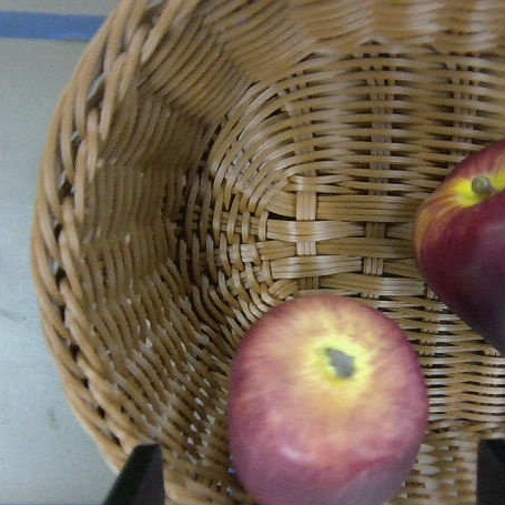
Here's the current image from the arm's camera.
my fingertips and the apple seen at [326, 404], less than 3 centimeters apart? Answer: Yes.
